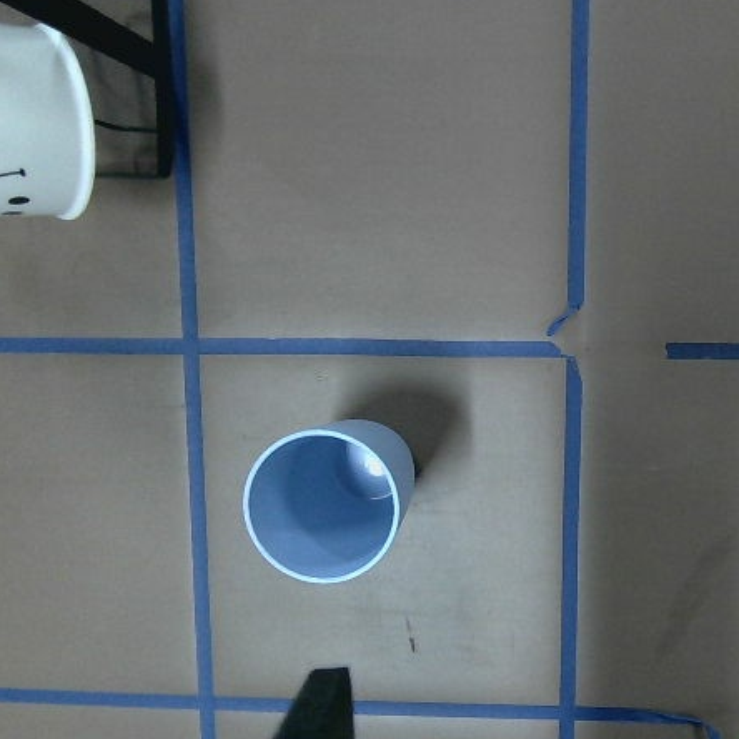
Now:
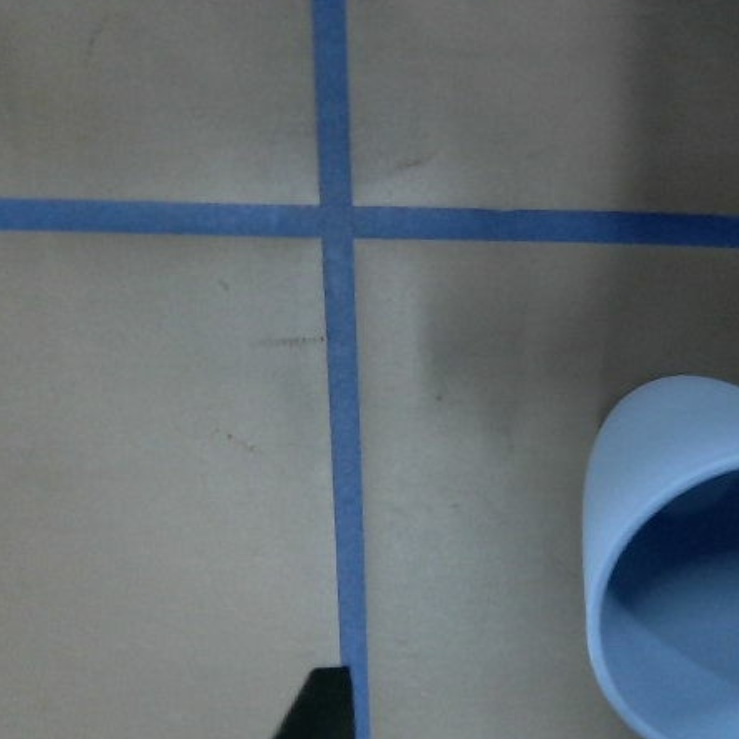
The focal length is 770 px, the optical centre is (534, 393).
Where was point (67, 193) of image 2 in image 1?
[62, 335]
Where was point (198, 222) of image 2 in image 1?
[124, 348]
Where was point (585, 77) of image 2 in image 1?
[307, 276]
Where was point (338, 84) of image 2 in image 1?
[191, 282]
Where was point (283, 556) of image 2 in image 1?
[163, 528]
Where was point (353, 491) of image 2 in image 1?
[200, 489]
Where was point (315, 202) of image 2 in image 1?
[180, 337]
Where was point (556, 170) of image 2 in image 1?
[296, 319]
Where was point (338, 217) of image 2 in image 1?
[191, 344]
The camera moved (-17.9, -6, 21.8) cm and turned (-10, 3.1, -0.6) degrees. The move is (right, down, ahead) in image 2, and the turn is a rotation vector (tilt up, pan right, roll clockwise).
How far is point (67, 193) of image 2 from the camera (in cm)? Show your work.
In image 1: (62, 335)
Lens distortion: small
With the camera's turn undone = (62, 335) rotated by (10, -3.1, 0.6) degrees = (-12, 186)
Shift in x = -12 − 67 = -79 px
Pixels from centre = -12 − 534 = -546 px
Depth = (focal length × move right − pixels from centre × move ahead) / shift = (770 × (-17.9) − (-546) × 21.8) / (-79) = (-13783 − (-11902.8)) / (-79) = -1880.2 / (-79) = 23.8 cm
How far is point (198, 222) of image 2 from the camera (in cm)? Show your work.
In image 1: (124, 348)
Lens distortion: small
With the camera's turn undone = (124, 348) rotated by (10, -3.1, 0.6) degrees = (58, 202)
Shift in x = 58 − 198 = -140 px
Pixels from centre = 58 − 534 = -476 px
Depth = (focal length × move right − pixels from centre × move ahead) / shift = (770 × (-17.9) − (-476) × 21.8) / (-140) = (-13783 − (-10376.8)) / (-140) = -3406.2 / (-140) = 24.3 cm
